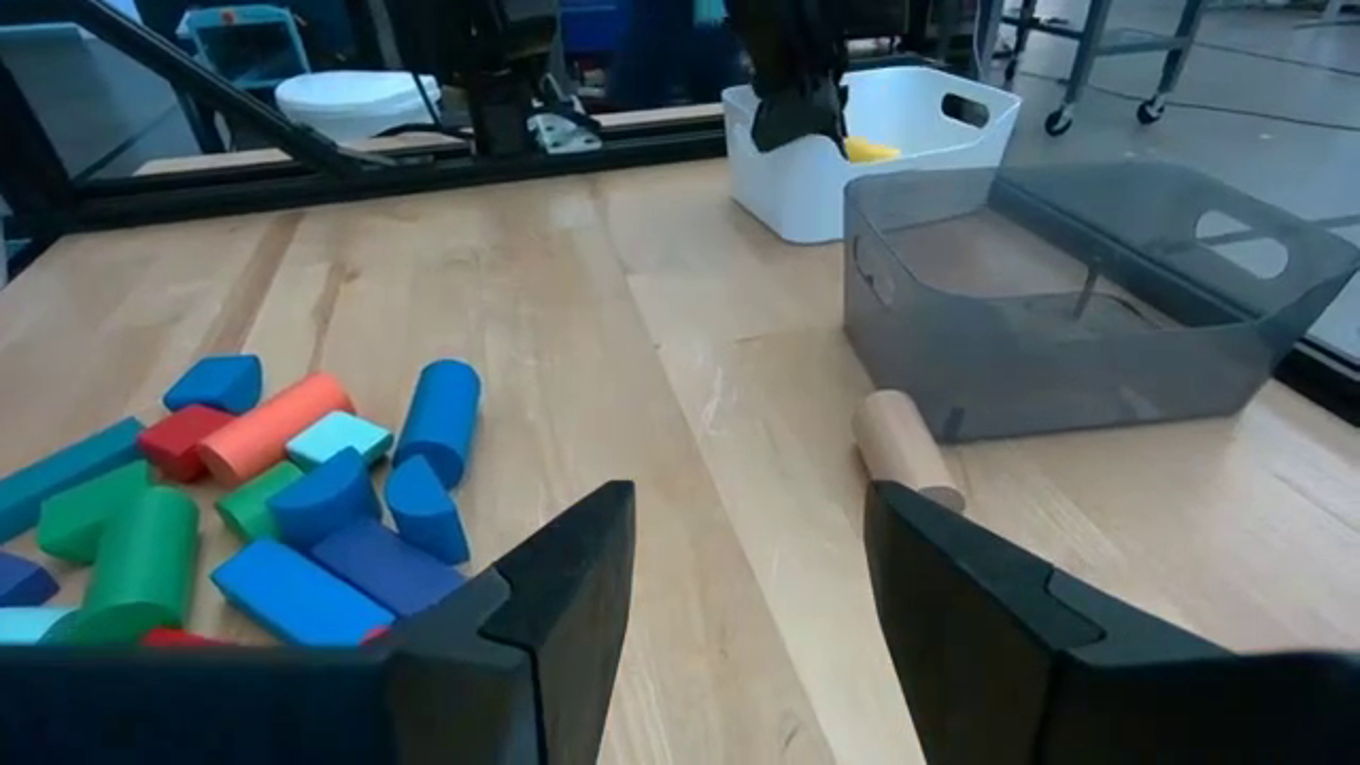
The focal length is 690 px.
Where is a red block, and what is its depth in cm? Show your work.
Position in the image: (166, 443)
Opposite edges: (162, 472), (198, 404)
Size in pixels = √((198 - 162)² + (472 - 404)²) = 77 px
Actual size ≈ 3.5 cm
Distance = focal length × actual size / size in pixels = 690 × 3.5 / 77 = 31.4 cm
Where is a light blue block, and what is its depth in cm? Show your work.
Position in the image: (343, 432)
Opposite edges: (287, 442), (393, 434)
Size in pixels = √((393 - 287)² + (442 - 434)²) = 106 px
Actual size ≈ 4.7 cm
Distance = focal length × actual size / size in pixels = 690 × 4.7 / 106 = 30.6 cm
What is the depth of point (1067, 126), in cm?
322.7
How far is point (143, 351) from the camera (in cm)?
40.4
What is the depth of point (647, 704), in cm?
22.6
